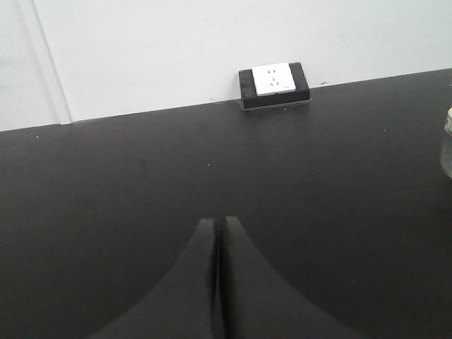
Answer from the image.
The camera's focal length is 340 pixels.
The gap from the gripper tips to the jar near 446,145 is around 40 centimeters.
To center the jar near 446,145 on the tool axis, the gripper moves 27 centimeters to the right and 7 centimeters down.
